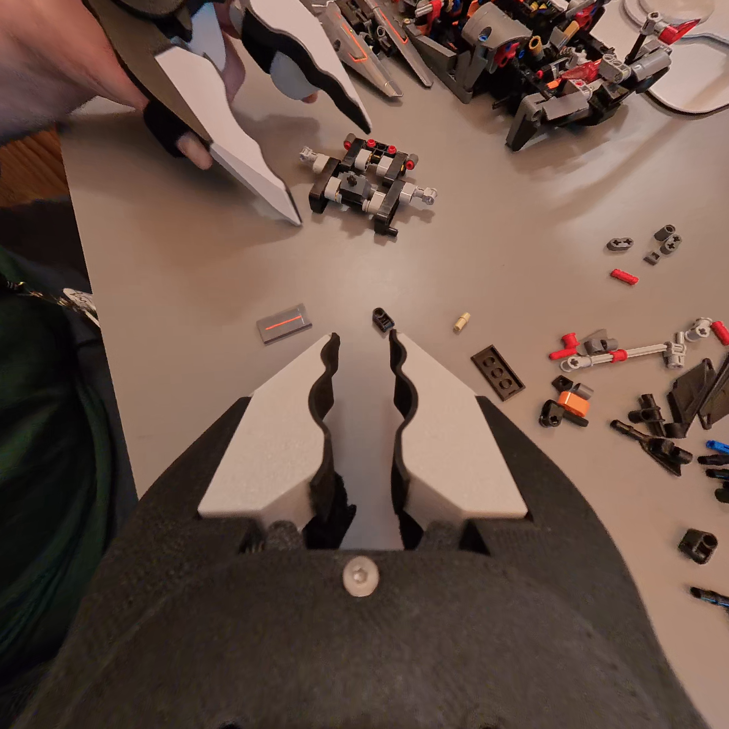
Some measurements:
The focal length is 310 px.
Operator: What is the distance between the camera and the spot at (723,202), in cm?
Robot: 22.1 centimeters
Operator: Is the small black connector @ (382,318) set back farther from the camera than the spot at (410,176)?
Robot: No
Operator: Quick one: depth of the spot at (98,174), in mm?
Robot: 238 millimeters
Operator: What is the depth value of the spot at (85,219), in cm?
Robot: 22.5 centimeters
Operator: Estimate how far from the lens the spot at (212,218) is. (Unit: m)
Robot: 0.224 meters
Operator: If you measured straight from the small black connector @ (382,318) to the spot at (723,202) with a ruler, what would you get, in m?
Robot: 0.265 meters
